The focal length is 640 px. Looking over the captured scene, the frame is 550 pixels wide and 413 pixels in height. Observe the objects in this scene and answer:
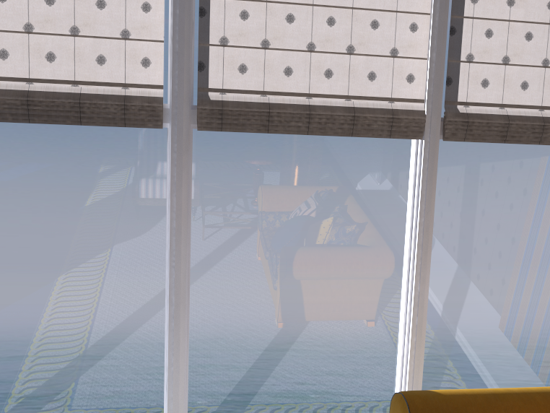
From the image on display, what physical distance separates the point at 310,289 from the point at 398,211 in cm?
507

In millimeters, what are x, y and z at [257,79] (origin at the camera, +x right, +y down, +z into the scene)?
(-101, -730, 3708)

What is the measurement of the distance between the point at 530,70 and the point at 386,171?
23.6m

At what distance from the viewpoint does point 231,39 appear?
3.66m

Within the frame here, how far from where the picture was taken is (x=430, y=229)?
3936 millimetres

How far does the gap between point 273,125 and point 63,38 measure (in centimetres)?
123

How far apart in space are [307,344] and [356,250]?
14.3 feet

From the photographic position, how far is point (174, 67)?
3.62 metres

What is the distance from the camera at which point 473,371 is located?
26.3m

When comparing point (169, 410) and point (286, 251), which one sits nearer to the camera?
point (169, 410)

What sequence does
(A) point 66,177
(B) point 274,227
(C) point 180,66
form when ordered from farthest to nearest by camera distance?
(B) point 274,227 → (A) point 66,177 → (C) point 180,66

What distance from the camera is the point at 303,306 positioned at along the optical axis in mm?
25767

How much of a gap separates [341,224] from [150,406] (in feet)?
34.1

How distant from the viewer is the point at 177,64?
362cm

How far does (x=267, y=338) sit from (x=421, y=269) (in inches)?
869

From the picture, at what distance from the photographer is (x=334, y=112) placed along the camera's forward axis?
374 centimetres

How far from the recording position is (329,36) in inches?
147

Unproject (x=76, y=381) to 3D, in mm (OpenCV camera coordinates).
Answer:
(-7281, 6423, 23579)

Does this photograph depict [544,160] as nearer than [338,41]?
No

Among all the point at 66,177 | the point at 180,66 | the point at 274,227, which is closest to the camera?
the point at 180,66

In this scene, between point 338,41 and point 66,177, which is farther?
point 66,177

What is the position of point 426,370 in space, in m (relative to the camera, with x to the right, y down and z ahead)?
(6.33, 6.83, 26.22)

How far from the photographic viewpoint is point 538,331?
2639 cm
